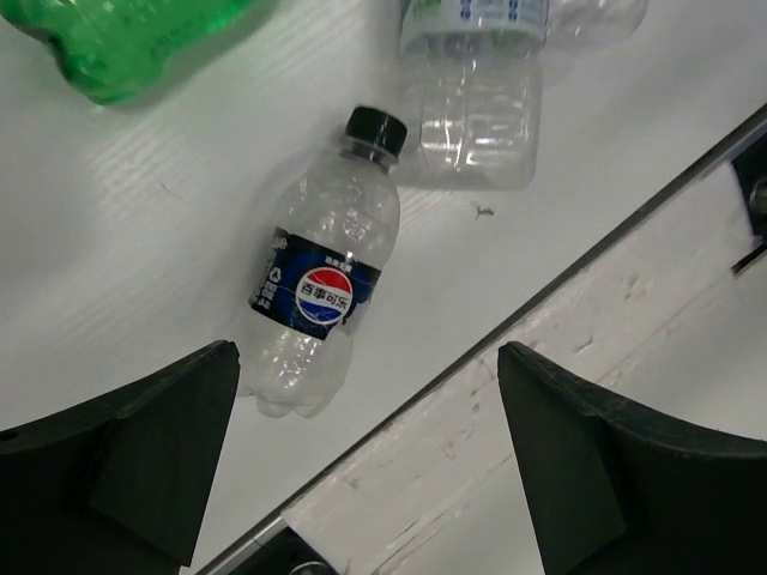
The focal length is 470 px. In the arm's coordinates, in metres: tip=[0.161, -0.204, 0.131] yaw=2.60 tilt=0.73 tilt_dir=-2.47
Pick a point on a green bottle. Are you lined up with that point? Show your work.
Green bottle: at (113, 47)
Going straight down, the gripper lands at: (327, 297)
Offset right in the image ≈ -0.078 m
Offset up in the image ≈ 0.101 m
Image right, in the arm's axes = (cos(yaw), sin(yaw)) = (cos(2.60), sin(2.60)) = (-0.857, 0.516)
Image up, in the arm's axes = (-sin(yaw), cos(yaw)) = (-0.516, -0.857)
Move = offset right · image right + offset up · image up = -0.078 · (-0.857, 0.516) + 0.101 · (-0.516, -0.857) = (0.015, -0.127) m
Goal = tip + move = (0.161, -0.204) + (0.015, -0.127) = (0.176, -0.331) m
Length of the move = √(0.015² + (-0.127)²) = 0.128 m
Lined up (within 0.02 m)? 0.128 ≥ 0.02, so no
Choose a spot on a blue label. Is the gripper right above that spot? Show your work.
Blue label: at (313, 288)
Going straight down, the gripper lands at: (327, 297)
Offset right in the image ≈ -0.006 m
Offset up in the image ≈ 0.004 m
Image right, in the arm's axes = (cos(yaw), sin(yaw)) = (cos(2.60), sin(2.60)) = (-0.857, 0.516)
Image up, in the arm's axes = (-sin(yaw), cos(yaw)) = (-0.516, -0.857)
Move = offset right · image right + offset up · image up = -0.006 · (-0.857, 0.516) + 0.004 · (-0.516, -0.857) = (0.003, -0.007) m
Goal = tip + move = (0.161, -0.204) + (0.003, -0.007) = (0.164, -0.211) m
Length of the move = √(0.003² + (-0.007)²) = 0.008 m
Lined up (within 0.02 m)? 0.008 < 0.02, so yes
